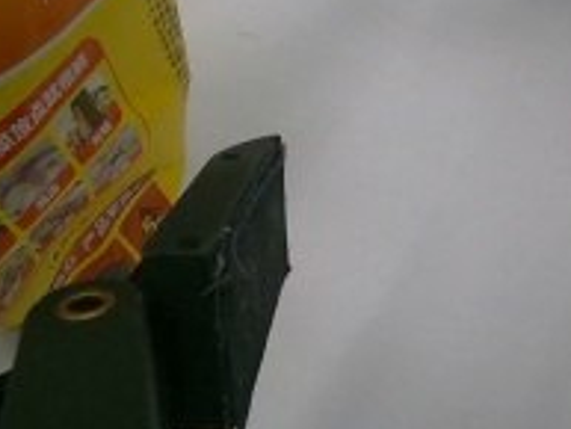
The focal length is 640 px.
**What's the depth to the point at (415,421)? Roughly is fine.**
19cm.

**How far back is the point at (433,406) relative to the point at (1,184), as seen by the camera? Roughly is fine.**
7cm.

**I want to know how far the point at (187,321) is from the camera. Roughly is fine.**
8cm.

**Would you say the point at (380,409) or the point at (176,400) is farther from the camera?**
The point at (380,409).

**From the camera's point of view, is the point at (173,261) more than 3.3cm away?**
Yes.

